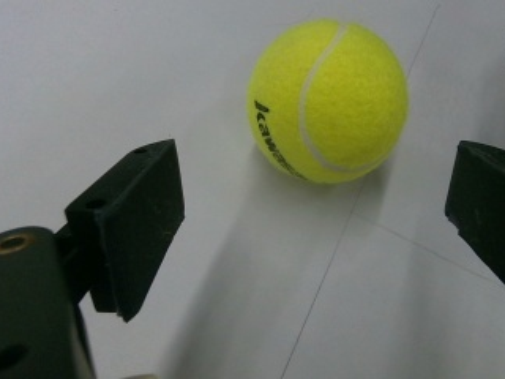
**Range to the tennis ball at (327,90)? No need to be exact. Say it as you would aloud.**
five inches

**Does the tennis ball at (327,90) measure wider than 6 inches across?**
no

